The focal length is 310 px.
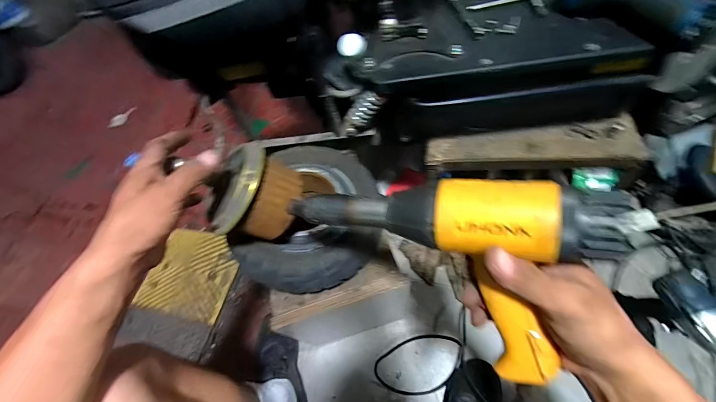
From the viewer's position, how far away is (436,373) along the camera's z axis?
70.2 cm

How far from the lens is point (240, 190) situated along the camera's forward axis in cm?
34.7

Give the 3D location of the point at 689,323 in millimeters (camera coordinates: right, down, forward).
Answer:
(508, 188, 475)

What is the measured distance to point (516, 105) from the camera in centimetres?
61.6

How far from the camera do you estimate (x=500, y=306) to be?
0.25m

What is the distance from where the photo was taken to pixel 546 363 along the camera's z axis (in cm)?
24.1

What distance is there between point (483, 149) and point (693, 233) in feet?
2.26

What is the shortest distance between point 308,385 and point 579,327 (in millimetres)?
675

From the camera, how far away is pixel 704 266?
762 mm

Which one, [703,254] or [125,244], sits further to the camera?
[703,254]

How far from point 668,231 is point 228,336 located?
1.16 metres

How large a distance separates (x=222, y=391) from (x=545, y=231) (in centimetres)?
45.8

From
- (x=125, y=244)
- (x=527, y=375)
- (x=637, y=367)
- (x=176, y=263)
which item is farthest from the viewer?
(x=176, y=263)

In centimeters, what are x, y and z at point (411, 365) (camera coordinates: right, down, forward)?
(12.4, 38.1, 71.6)

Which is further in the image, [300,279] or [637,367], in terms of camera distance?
[300,279]

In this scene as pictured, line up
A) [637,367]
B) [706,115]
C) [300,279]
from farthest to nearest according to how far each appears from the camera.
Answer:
1. [706,115]
2. [300,279]
3. [637,367]

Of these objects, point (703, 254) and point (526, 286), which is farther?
point (703, 254)

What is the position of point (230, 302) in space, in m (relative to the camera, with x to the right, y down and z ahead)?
(-0.356, 0.285, 0.869)

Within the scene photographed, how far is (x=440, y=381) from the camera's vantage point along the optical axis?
693 millimetres

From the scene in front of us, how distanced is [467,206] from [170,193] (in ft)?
0.87

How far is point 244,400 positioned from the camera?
0.47 m

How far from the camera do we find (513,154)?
0.54 m

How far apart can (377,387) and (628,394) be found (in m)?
0.58
